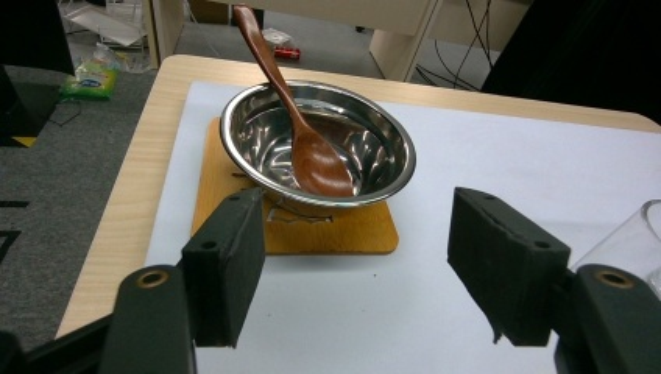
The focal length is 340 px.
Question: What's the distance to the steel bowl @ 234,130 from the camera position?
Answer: Around 225mm.

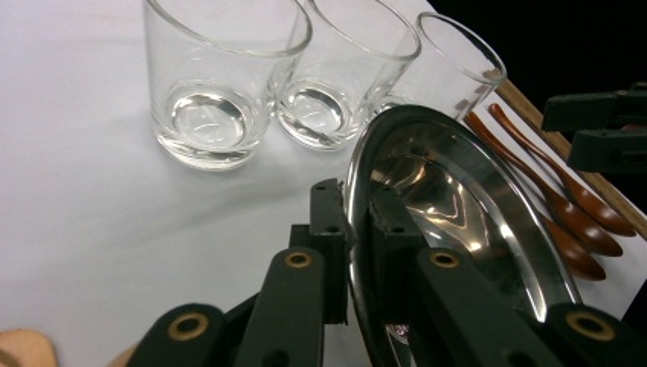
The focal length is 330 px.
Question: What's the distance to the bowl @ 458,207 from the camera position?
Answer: Around 159mm.

